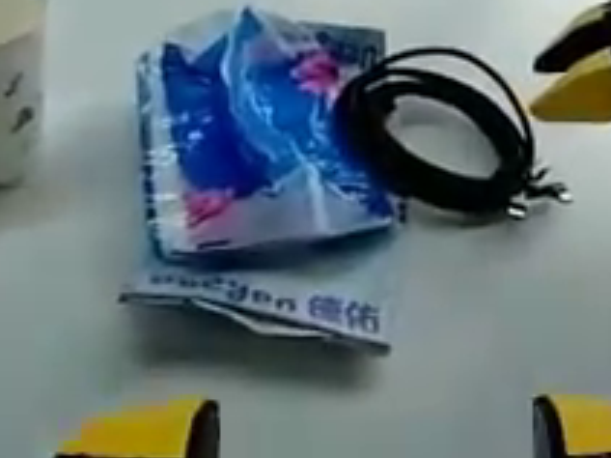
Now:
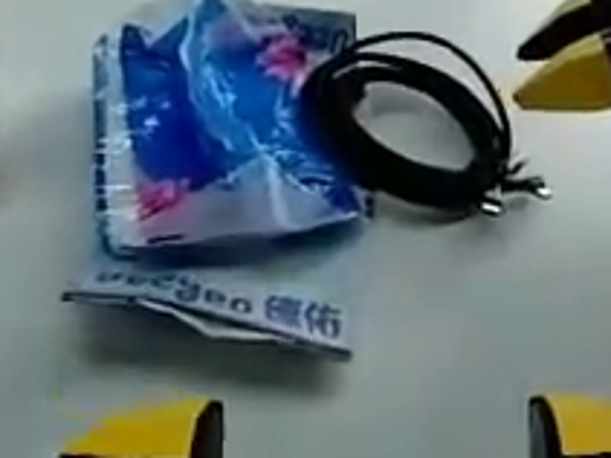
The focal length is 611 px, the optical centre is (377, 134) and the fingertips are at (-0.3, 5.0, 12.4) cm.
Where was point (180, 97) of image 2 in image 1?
[222, 110]
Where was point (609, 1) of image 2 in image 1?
out of view
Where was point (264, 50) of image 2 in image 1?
[299, 66]
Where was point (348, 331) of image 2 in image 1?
[387, 328]
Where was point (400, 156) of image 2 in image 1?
[431, 165]
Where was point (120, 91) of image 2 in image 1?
[163, 106]
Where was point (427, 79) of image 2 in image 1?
[453, 92]
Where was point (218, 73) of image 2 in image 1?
[256, 88]
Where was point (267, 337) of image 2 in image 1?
[312, 334]
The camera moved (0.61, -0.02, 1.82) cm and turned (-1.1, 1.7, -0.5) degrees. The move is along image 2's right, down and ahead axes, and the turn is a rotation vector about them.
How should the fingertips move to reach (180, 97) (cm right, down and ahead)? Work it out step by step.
In image 1: (222, 110)
Lens distortion: too large to triangulate
Depth by eye ≈ 26.2 cm
Right of the camera ≈ -8.8 cm
Down from the camera ≈ -1.7 cm
Offset = (right, down, depth) - fingertips = (-8.8, -1.7, 26.2) - (-0.3, 5.0, 12.4) = (-8.5, -6.7, 13.8) cm
If I closed now, would that point be between the fingertips? no
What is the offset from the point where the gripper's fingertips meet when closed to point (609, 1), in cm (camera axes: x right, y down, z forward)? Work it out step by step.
In image 1: out of view, so can't triangulate
Depth by eye ≈ 26.7 cm
Right of the camera ≈ 10.9 cm
Down from the camera ≈ -6.2 cm
Offset = (right, down, depth) - fingertips = (10.9, -6.2, 26.7) - (-0.3, 5.0, 12.4) = (11.2, -11.2, 14.3) cm
If I closed now, would that point be between the fingertips? no
